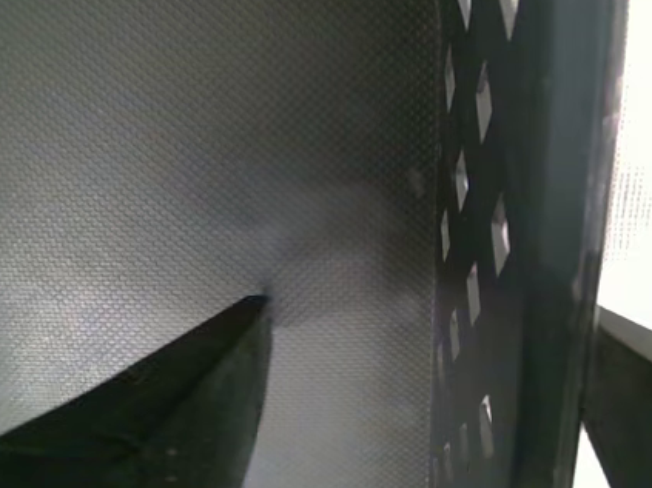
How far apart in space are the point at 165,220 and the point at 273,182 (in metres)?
0.02

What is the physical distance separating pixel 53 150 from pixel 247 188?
0.113ft

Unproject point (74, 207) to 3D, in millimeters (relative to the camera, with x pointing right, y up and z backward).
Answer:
(-45, 7, -110)

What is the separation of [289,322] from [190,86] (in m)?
0.05

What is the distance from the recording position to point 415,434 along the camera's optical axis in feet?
0.40

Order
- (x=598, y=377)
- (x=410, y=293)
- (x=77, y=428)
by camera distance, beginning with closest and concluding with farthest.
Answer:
(x=77, y=428), (x=598, y=377), (x=410, y=293)

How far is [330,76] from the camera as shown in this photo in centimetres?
9.7

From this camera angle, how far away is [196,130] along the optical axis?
103 millimetres

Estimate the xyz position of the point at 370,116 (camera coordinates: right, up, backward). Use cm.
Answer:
(0.8, 2.1, -9.9)

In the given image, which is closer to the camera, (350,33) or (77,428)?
(77,428)

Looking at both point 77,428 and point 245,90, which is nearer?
point 77,428

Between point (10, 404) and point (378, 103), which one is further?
point (10, 404)

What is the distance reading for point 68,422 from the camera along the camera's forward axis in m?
0.06

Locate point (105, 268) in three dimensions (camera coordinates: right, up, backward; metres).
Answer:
(-0.041, -0.004, -0.114)

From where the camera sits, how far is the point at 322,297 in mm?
112

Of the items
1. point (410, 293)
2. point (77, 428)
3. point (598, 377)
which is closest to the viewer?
point (77, 428)

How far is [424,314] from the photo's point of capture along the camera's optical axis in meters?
0.11

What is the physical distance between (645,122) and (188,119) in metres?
0.08

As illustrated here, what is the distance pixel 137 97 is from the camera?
102 millimetres

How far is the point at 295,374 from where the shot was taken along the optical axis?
0.392 ft

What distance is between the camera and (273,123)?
10.1 centimetres
